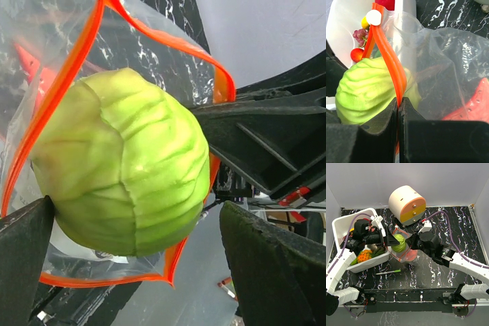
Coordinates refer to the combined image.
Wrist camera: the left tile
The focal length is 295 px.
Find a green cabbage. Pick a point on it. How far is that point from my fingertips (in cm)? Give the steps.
Where the fingertips would meet: at (134, 203), depth ~ 14.9 cm
Green cabbage: at (124, 159), depth ~ 12.2 cm
Ahead = object depth - fingertip depth = 12.2 - 14.9 = -2.7 cm
Right of the fingertips ~ -0.4 cm
Down from the fingertips ~ -2.1 cm
Distance = sqrt(ahead**2 + right**2 + down**2) = sqrt((-2.7)**2 + (-0.4)**2 + (-2.1)**2) = 3.4 cm
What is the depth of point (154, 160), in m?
0.124
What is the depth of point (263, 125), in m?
0.170
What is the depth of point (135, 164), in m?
0.122
